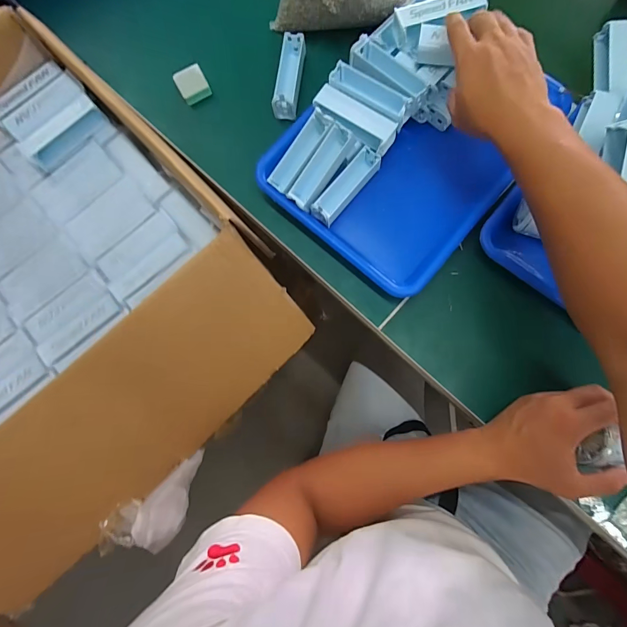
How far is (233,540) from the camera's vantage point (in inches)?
11.70

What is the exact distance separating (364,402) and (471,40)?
490mm

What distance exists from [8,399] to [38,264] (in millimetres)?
155

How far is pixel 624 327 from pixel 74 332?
0.52 metres

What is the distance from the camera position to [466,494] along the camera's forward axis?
1.718 ft

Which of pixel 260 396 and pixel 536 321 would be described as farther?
pixel 260 396

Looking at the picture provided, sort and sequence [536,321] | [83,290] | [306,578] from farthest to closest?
[83,290], [536,321], [306,578]

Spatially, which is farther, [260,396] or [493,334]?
[260,396]

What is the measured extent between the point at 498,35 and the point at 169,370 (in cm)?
46.4

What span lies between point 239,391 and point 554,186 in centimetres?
38.0

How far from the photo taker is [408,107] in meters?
0.38

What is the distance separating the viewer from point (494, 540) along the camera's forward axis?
479 millimetres

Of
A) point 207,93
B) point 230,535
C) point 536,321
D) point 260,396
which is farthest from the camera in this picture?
point 260,396

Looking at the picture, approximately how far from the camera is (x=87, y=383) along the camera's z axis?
1.101ft

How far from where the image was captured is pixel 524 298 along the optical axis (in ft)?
1.26

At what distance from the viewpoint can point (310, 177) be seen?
421mm

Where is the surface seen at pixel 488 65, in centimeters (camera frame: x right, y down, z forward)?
(15.4, -21.7, 29.1)

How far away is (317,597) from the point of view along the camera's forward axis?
0.770 feet

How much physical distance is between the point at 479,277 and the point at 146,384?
39.3 cm

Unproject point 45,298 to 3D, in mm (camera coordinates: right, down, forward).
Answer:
(-312, -18, 421)

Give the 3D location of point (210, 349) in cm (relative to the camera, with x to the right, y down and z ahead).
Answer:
(-11.6, 4.1, 40.2)

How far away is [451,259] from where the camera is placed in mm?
412

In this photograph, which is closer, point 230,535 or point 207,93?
point 230,535
